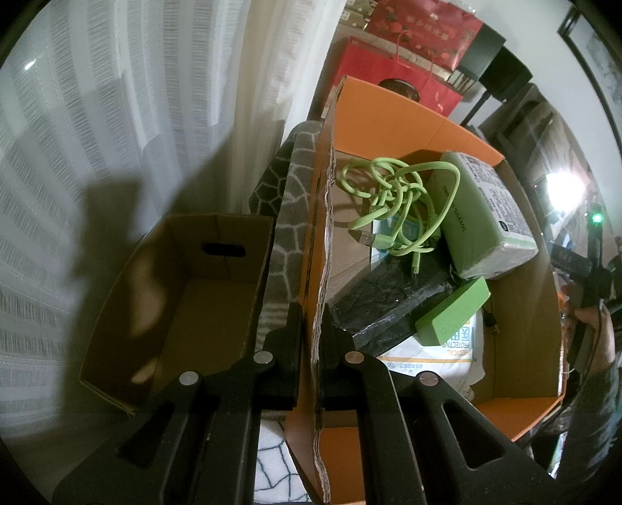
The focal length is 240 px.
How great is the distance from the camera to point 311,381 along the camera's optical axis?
8.0 cm

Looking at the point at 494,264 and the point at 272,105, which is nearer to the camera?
the point at 494,264

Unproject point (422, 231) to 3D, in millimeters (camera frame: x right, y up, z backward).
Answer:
(110, 21, -219)

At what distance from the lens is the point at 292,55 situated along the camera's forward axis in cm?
18.8

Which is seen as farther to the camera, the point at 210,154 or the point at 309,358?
the point at 210,154

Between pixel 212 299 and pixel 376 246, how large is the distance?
0.340 meters

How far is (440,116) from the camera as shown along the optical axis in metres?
0.180

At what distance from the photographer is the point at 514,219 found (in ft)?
0.536

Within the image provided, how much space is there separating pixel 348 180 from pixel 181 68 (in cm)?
22.5

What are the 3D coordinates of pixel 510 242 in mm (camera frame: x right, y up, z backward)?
(164, 9, -146)

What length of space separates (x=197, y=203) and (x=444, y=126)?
39.5cm

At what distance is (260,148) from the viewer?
313mm

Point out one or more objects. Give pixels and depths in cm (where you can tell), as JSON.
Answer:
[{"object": "empty brown cardboard box", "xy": [202, 303], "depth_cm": 41.2}, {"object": "black mesh packet", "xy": [388, 303]}, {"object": "white curtain", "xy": [116, 136]}, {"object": "green power bank", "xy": [453, 312], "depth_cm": 17.1}, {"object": "tangled green cable", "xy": [392, 202]}, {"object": "orange cardboard box", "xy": [408, 116], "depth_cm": 19.0}]

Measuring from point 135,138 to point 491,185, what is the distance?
1.313 feet

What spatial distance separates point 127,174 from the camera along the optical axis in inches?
8.72

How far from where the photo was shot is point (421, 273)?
20.2 centimetres

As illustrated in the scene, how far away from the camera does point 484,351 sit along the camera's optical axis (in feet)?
0.614

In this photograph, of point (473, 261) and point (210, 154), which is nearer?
point (473, 261)
